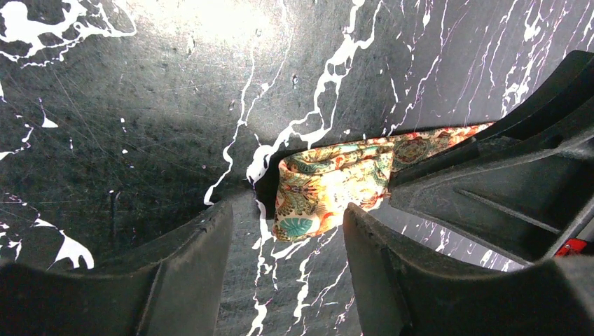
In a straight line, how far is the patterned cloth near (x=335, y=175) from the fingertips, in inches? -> 1.1
